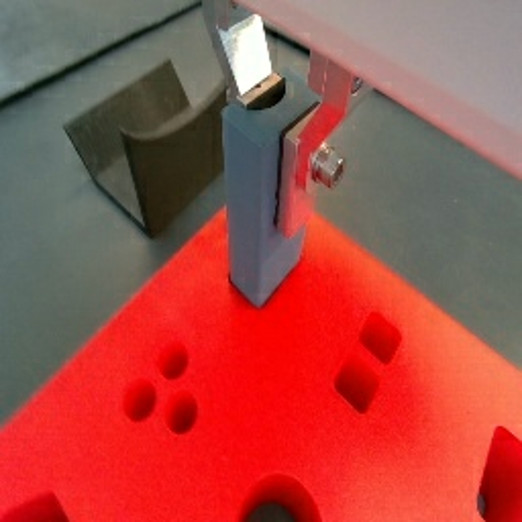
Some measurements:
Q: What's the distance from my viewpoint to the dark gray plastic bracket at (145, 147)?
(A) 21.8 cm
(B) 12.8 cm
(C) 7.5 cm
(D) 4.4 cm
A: A
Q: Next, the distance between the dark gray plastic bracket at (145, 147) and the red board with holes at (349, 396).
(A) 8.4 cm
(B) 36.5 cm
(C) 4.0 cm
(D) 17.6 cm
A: D
